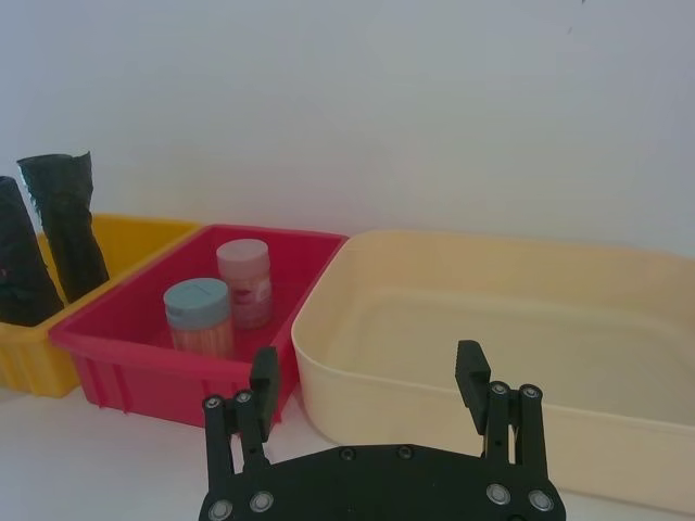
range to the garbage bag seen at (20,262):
0.33 meters.
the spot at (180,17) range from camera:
0.44 meters.
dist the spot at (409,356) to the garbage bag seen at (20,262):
0.32 meters.
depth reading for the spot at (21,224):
0.33 meters.
